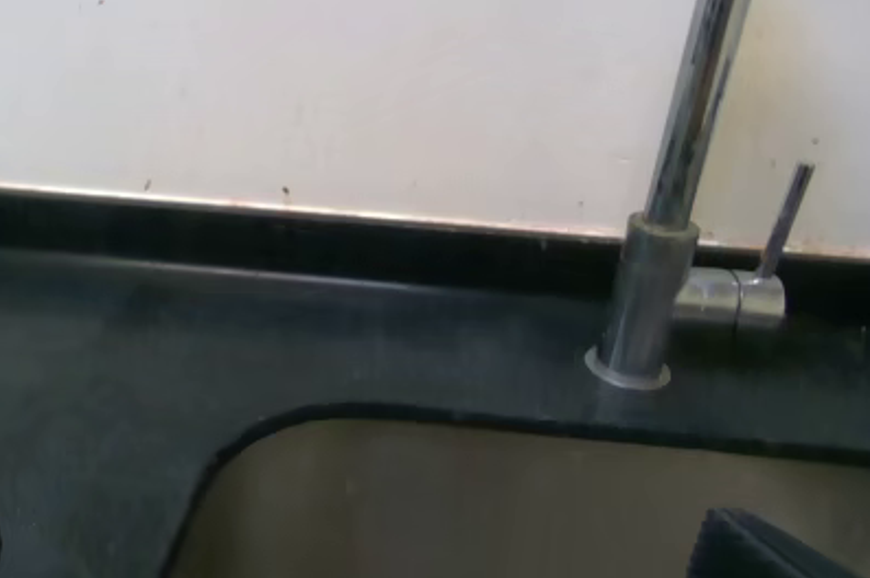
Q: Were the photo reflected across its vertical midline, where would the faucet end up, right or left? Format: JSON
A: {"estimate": "left"}
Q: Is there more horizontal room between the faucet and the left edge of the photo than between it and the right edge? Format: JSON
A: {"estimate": "yes"}
